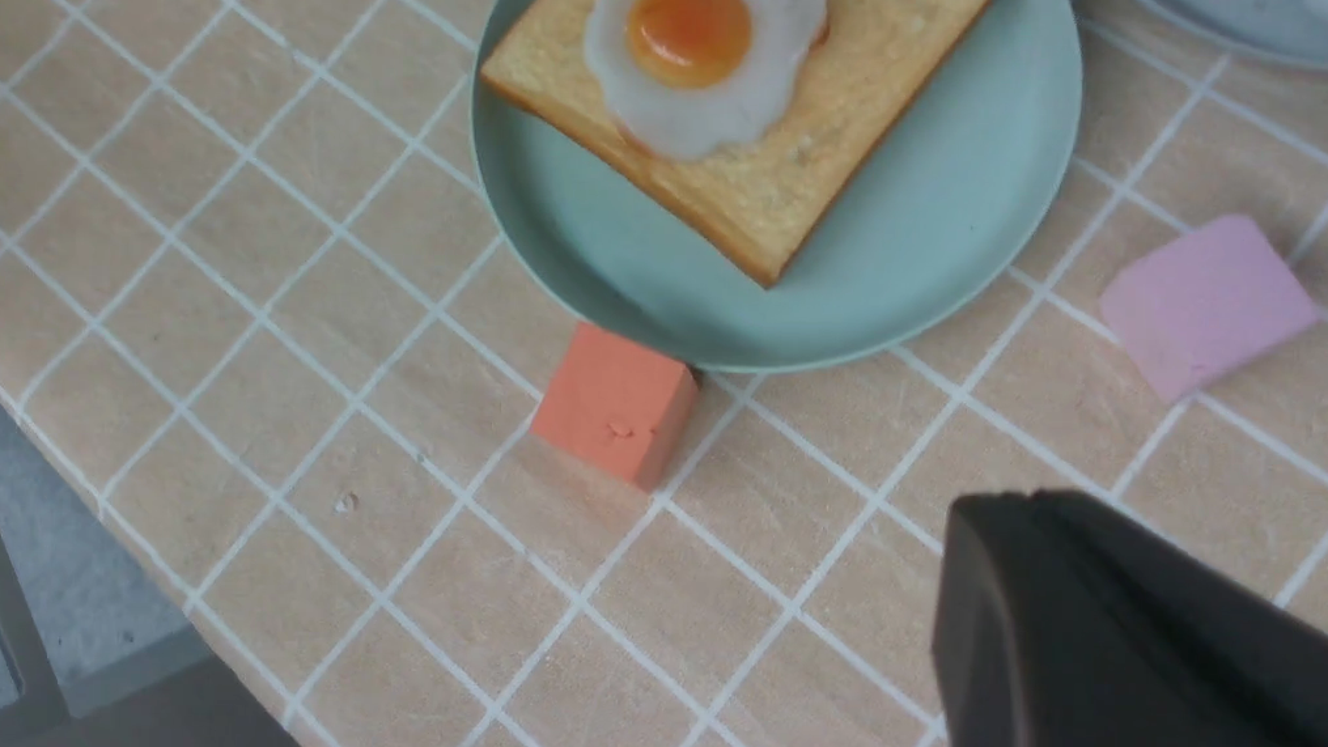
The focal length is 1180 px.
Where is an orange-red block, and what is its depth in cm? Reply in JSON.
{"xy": [618, 398], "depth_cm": 33.6}
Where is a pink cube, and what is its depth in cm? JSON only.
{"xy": [1205, 304], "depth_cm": 31.0}
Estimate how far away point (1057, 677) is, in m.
0.08
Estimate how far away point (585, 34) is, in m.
0.37
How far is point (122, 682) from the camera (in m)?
0.62
